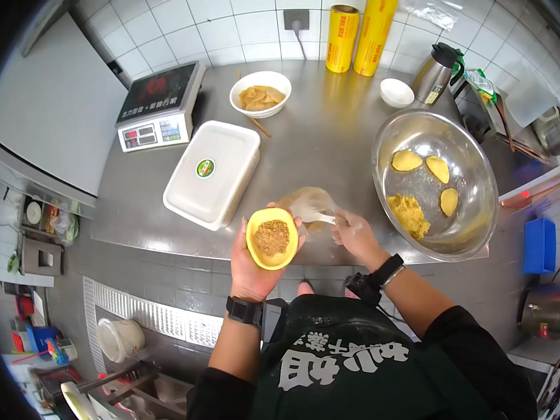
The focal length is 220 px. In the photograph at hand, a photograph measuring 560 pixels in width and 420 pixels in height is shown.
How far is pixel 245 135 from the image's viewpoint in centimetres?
52.5

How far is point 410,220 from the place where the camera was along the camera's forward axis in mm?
458

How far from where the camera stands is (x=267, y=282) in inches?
12.55

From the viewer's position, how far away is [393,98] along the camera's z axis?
574 millimetres

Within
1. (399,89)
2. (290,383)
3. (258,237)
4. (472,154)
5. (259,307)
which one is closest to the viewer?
(290,383)

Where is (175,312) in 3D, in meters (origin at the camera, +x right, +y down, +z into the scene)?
(-0.769, 0.725, 1.292)

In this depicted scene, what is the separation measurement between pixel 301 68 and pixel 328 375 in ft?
3.089

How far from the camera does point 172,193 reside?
1.674ft

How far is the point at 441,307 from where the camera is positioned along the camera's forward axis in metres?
0.233

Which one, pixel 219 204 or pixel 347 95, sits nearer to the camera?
pixel 219 204

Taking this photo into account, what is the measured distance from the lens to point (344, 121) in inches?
29.15

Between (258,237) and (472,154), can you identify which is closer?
(258,237)

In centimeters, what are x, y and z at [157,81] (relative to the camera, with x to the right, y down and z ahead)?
(-46.5, -47.2, 59.7)

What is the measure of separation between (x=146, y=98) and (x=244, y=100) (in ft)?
1.238

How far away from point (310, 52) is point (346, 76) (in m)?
0.173

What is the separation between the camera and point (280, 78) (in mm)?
585

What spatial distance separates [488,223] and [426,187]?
227mm

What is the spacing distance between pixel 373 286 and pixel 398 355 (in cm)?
15.4

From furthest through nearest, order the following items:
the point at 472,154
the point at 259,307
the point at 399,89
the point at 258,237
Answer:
the point at 399,89 > the point at 472,154 > the point at 258,237 > the point at 259,307

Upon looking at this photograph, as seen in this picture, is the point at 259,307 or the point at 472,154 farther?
the point at 472,154

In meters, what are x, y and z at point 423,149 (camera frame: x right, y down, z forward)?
(0.379, -0.166, 0.469)

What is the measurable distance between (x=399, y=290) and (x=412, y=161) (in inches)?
16.38

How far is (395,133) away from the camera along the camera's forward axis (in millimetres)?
498
